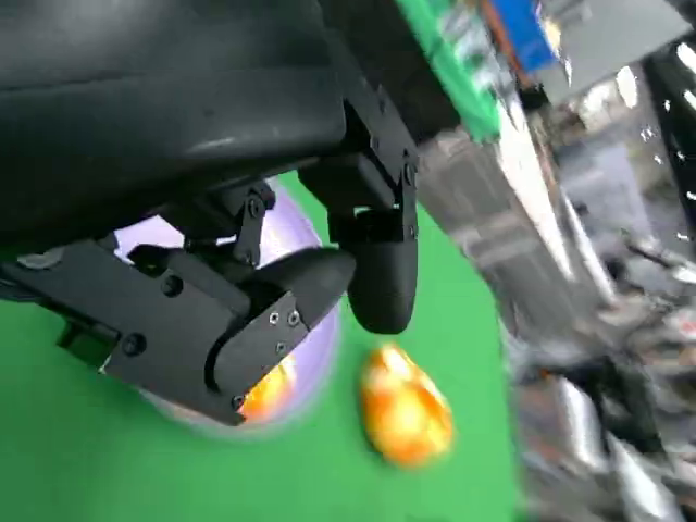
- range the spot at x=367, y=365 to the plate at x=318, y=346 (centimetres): 7.1
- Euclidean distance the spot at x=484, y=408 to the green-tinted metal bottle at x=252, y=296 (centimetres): No green-tinted metal bottle in this image
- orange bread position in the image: x=405, y=413
